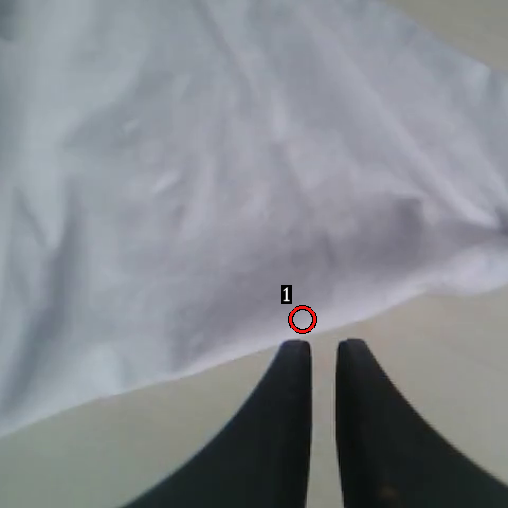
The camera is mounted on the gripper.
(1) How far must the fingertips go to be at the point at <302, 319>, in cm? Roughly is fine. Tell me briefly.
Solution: About 11 centimetres straight-line.
